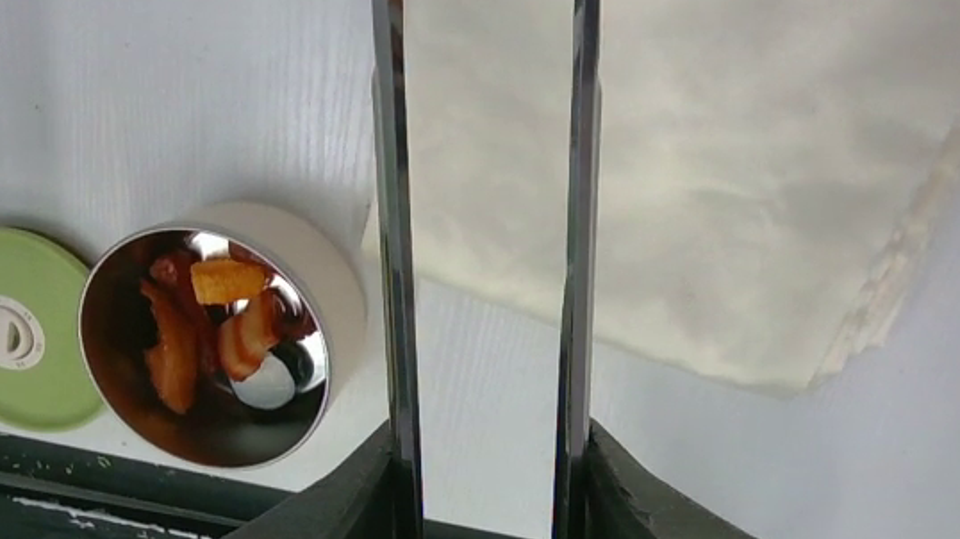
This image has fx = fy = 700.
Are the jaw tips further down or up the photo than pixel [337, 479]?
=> Up
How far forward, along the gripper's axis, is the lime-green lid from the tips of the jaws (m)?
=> 0.169
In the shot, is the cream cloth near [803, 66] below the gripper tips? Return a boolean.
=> False
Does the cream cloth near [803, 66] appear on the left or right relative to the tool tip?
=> right
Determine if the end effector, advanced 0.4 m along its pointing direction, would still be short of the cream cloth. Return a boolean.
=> False
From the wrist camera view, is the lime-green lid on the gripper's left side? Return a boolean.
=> True
